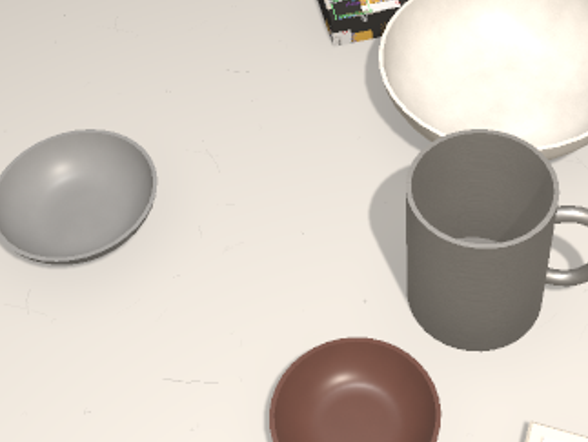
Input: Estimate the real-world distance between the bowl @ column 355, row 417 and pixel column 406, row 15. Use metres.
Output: 0.310 m
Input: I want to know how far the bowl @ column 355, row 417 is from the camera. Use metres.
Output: 0.639 m
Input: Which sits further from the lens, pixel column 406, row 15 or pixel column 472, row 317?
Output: pixel column 406, row 15
